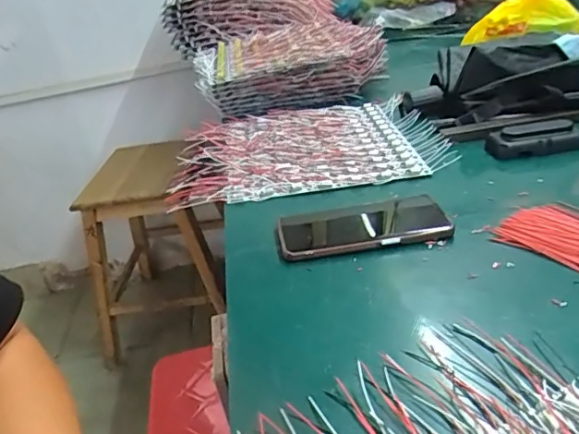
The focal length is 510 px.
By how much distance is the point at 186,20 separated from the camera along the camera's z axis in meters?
1.219

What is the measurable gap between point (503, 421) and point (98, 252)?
1133 millimetres

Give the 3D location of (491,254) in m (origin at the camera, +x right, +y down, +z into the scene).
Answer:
(0.177, 0.033, 0.452)

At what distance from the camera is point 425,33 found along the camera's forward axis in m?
1.201

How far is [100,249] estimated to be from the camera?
4.182ft

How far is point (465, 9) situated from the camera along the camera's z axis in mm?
1161

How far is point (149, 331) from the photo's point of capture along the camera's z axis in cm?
149.7

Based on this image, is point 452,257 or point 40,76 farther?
point 40,76

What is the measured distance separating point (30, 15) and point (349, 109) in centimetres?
110.9

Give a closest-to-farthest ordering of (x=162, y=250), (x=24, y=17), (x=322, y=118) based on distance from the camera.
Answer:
(x=322, y=118) < (x=24, y=17) < (x=162, y=250)

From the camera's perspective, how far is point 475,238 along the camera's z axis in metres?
0.480

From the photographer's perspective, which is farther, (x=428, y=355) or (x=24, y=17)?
(x=24, y=17)

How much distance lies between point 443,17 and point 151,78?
2.577ft

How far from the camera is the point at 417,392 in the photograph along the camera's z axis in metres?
0.335

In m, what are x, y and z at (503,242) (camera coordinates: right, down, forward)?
(0.193, 0.023, 0.466)

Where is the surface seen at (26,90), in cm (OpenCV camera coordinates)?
(-77.0, -36.9, 150.1)

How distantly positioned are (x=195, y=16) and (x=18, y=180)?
2.583ft

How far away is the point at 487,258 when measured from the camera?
1.472ft

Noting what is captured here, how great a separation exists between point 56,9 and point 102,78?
0.225 m

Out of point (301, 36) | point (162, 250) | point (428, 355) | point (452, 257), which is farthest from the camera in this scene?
point (162, 250)

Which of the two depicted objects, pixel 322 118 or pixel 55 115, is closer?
pixel 322 118

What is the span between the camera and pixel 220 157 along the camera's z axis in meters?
0.714

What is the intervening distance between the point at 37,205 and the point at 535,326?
1581 millimetres
